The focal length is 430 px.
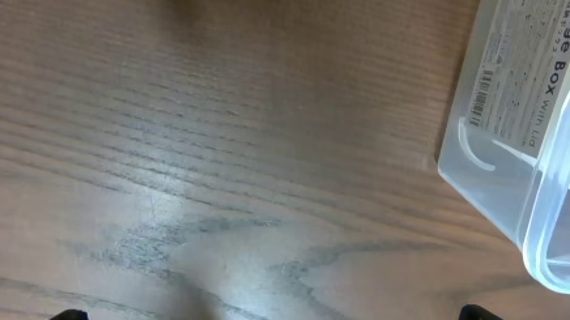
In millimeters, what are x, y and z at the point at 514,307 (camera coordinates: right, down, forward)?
(154, 99, 287)

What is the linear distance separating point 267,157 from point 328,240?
6.4cm

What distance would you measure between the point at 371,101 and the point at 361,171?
0.130 ft

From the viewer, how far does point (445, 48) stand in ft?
0.75

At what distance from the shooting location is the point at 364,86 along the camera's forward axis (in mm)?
228

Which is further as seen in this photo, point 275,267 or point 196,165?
point 275,267

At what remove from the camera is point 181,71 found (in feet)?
0.70

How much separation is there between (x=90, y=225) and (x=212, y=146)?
81 millimetres

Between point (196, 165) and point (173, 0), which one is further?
point (196, 165)

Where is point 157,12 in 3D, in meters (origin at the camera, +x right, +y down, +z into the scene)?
(-0.061, -0.070, 0.203)

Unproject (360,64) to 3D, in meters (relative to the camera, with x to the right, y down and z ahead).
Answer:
(0.038, -0.049, 0.225)

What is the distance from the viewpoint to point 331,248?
0.25m

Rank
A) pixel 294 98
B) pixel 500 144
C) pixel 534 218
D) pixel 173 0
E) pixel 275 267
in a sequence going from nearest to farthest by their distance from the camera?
pixel 534 218 < pixel 500 144 < pixel 173 0 < pixel 294 98 < pixel 275 267

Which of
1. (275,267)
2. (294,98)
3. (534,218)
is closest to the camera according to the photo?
(534,218)

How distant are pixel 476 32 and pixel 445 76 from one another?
0.03 m

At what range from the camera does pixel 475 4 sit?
0.23 metres

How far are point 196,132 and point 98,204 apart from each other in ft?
0.22

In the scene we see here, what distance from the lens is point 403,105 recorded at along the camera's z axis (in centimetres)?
23.5

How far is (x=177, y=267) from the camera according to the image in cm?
24.3

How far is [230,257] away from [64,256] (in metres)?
0.09

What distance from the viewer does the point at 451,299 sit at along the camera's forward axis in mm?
278

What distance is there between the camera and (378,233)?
255 mm
